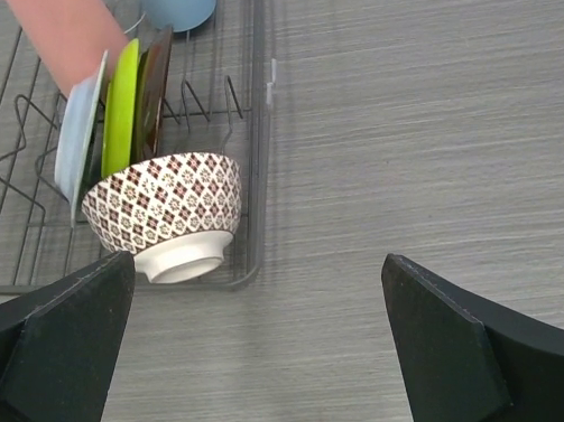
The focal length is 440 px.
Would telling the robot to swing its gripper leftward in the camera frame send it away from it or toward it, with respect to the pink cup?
toward it
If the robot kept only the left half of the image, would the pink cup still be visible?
yes
